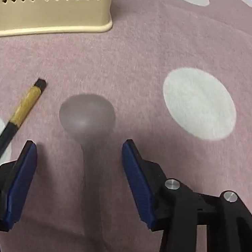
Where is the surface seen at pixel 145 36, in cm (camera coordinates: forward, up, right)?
(19.1, 8.7, 2.2)

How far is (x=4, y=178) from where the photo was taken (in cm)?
7.9

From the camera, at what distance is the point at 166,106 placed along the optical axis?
15.6cm

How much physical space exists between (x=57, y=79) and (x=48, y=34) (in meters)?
0.059

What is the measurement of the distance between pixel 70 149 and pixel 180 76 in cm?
11.0

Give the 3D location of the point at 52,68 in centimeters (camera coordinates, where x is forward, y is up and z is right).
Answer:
(15.5, 4.6, -5.9)

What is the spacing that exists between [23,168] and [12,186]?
1.6cm

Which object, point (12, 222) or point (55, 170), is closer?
point (12, 222)

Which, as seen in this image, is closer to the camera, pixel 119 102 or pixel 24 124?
pixel 24 124

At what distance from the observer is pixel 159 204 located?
0.080 meters

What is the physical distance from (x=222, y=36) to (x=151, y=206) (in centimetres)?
22.3

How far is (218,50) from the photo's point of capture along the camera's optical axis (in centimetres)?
20.1

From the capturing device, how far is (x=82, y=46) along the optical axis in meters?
0.171

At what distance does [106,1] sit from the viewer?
0.158 metres

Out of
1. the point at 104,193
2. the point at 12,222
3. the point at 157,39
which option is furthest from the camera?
the point at 157,39

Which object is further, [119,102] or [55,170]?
[119,102]

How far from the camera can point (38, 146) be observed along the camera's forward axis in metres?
0.125

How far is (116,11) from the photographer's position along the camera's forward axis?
204 mm

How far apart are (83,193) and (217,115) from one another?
4.68 inches

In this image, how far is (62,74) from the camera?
154mm

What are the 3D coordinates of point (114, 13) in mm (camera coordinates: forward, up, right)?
(202, 122, -9)

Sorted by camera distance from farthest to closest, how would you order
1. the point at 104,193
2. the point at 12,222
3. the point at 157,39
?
1. the point at 157,39
2. the point at 104,193
3. the point at 12,222

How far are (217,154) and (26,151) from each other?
0.425 ft
